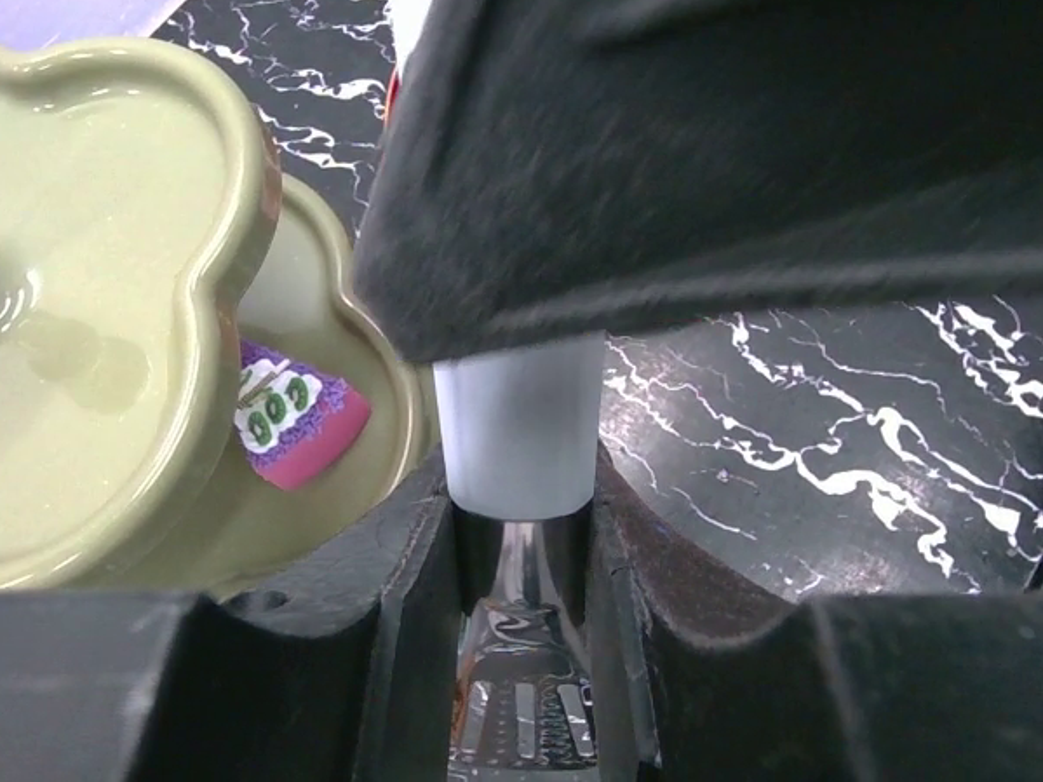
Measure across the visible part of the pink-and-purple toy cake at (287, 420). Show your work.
True size: about 4.6 cm
Edges: (263, 477), (310, 367)
Size in pixels = sqrt((310 - 263)^2 + (477 - 367)^2) = 120 px
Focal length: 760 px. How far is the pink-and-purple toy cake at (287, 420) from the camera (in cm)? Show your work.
Distance from the camera = focal length * true size / size in pixels = 760 * 4.6 / 120 = 29.1 cm
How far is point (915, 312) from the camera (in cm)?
45.5
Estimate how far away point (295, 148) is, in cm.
53.4
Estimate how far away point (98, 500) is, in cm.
19.6
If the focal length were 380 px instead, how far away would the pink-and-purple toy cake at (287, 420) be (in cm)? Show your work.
Distance from the camera = focal length * true size / size in pixels = 380 * 4.6 / 120 = 14.6 cm
